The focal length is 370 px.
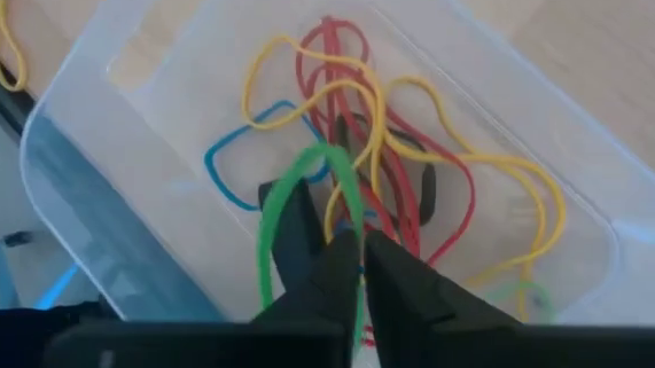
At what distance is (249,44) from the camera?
181 millimetres

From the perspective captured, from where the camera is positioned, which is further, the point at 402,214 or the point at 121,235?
the point at 121,235

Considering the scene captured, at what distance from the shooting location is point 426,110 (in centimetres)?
15.9

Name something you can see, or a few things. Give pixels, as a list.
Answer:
- green rubber band (280, 190)

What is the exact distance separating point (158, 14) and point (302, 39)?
82 millimetres

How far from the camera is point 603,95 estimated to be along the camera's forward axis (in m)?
0.14

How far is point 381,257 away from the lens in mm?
88

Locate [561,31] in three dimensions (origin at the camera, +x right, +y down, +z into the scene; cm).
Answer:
(9.1, -5.9, 14.4)

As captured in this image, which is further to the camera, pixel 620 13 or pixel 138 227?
pixel 138 227

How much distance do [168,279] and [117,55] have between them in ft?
0.41

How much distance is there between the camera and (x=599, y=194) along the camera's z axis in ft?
0.47

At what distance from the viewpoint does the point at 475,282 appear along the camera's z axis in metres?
0.16

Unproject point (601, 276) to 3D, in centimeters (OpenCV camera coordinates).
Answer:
(10.7, 3.6, 14.5)

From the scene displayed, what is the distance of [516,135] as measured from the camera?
0.494ft

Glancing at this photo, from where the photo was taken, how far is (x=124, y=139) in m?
0.20

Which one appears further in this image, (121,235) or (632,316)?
(121,235)

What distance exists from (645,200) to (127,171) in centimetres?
24.0

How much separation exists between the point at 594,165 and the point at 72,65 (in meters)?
0.27
